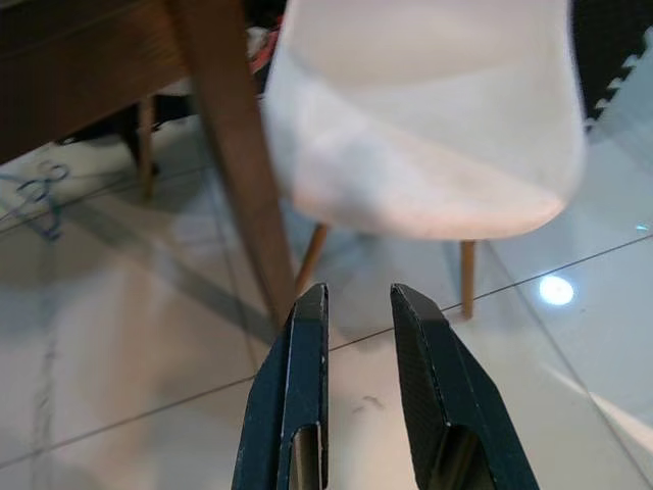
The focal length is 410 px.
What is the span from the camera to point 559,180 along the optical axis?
509mm

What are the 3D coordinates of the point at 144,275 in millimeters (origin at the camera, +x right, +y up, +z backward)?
(-398, -76, -898)

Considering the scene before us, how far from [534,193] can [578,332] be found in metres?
0.459

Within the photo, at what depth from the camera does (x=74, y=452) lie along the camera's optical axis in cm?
74.8

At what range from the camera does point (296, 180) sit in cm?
52.0

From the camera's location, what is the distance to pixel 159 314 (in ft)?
2.813

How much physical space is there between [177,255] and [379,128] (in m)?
0.569

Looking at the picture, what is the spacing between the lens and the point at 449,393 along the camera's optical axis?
2.80 inches

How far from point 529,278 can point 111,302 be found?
88.1cm

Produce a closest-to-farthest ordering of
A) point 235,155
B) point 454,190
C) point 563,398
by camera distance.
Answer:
point 235,155 → point 454,190 → point 563,398

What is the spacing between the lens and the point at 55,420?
2.532ft

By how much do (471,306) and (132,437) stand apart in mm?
690

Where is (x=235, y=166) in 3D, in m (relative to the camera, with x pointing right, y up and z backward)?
(-0.071, 0.056, -0.318)

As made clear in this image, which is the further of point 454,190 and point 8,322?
point 8,322

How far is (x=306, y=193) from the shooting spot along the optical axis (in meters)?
0.515

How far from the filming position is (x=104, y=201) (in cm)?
100.1

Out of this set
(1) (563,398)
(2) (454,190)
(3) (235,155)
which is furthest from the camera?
(1) (563,398)

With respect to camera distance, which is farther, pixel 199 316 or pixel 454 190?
pixel 199 316

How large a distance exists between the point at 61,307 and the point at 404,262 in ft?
2.396

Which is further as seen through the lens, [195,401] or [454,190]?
[195,401]

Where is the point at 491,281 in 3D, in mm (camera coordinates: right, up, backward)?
(343, -87, -871)

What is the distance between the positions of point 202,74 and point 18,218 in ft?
3.220

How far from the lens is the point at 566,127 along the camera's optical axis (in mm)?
543
